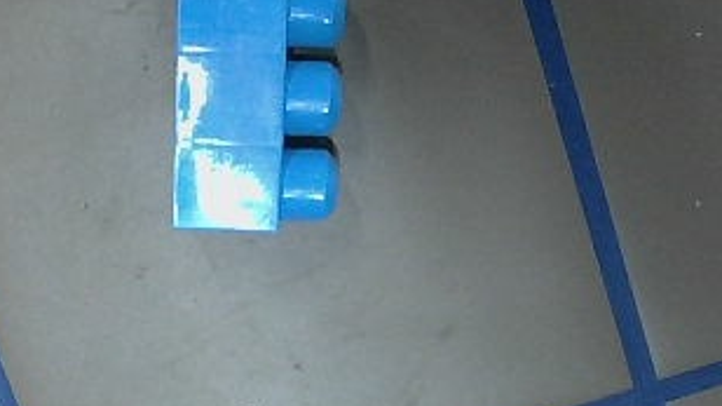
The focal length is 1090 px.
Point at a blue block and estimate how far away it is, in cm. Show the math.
Pixel: (249, 10)
Edge pixels: (176, 92), (340, 96)
Span in the image = √((340 - 176)² + (96 - 92)²) = 164 px
True span ≈ 5.6 cm
Depth = focal length · true span / span in the image = 1090 · 5.6 / 164 = 37.2 cm
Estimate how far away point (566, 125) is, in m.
0.411
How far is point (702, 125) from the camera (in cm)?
41.4
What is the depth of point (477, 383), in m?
0.425
